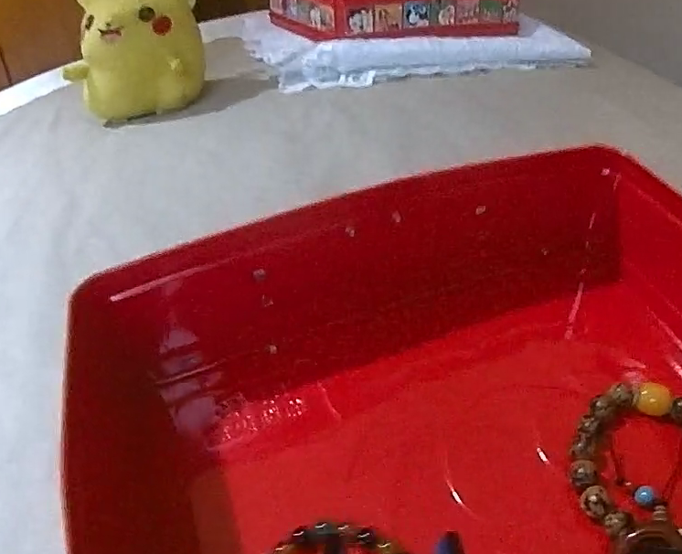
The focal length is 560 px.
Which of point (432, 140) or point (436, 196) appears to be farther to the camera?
point (432, 140)

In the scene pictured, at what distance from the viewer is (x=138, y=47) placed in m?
0.470

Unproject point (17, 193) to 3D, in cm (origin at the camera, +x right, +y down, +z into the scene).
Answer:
(-29.4, -9.2, 45.2)

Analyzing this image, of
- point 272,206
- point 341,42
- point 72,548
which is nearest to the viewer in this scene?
point 72,548

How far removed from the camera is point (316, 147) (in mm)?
420

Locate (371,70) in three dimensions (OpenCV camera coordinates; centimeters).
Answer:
(2.6, -20.7, 53.4)

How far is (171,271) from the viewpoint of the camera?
21.3 cm

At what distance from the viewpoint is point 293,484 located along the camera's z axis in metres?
0.199

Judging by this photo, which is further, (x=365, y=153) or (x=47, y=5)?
(x=47, y=5)

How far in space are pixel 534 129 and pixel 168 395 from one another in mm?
345

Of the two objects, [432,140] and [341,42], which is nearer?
[432,140]

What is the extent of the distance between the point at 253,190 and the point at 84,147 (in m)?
0.241

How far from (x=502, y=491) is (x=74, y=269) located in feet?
0.938

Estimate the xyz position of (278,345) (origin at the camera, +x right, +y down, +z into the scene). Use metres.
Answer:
(-0.028, 0.029, 0.245)

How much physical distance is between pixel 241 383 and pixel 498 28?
56.3 centimetres

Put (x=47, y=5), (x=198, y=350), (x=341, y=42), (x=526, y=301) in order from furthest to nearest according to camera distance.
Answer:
(x=47, y=5) → (x=341, y=42) → (x=526, y=301) → (x=198, y=350)

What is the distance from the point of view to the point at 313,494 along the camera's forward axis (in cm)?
19.5

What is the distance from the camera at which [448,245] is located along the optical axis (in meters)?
0.248

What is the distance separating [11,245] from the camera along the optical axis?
0.376m

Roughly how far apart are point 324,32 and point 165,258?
453 millimetres

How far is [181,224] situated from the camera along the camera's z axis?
0.354 m

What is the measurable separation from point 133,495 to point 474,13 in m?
0.614

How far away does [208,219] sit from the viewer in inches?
13.92
